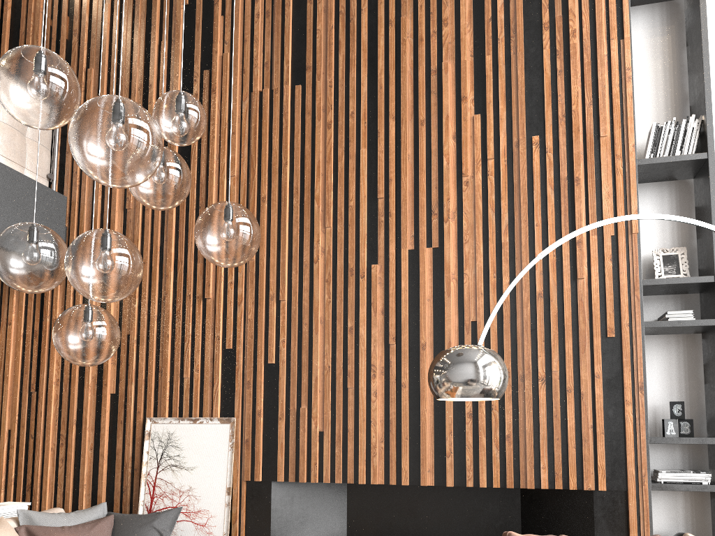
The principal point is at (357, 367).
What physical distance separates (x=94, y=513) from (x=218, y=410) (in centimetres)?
107

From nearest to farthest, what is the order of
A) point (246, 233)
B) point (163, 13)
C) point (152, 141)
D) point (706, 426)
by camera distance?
1. point (152, 141)
2. point (246, 233)
3. point (706, 426)
4. point (163, 13)

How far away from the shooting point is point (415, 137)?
431 centimetres

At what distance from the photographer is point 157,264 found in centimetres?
470

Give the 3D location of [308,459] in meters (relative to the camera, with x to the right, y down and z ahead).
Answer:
(-0.34, 0.64, 4.27)

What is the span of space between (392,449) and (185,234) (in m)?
2.29

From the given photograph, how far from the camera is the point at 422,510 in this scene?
4.48 meters

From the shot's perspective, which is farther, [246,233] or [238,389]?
[238,389]

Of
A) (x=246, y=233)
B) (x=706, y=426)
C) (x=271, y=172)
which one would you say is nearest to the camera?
(x=246, y=233)

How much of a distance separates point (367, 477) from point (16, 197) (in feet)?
10.7

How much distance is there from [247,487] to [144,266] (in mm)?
1887

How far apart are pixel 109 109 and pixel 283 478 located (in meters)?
3.10

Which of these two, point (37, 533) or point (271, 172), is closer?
point (37, 533)

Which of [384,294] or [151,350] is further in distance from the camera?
[151,350]

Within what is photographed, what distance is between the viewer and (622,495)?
3.76 m

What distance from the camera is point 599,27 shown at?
4.04 m

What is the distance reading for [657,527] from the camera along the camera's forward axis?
412 cm

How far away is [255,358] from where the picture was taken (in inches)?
175

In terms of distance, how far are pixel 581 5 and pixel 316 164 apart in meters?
2.06

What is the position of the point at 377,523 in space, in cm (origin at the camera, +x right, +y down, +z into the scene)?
(15, 117, 455)

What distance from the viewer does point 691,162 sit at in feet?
13.2

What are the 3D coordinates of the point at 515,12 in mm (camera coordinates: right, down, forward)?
(1089, -2443, 4210)

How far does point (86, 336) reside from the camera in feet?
7.31
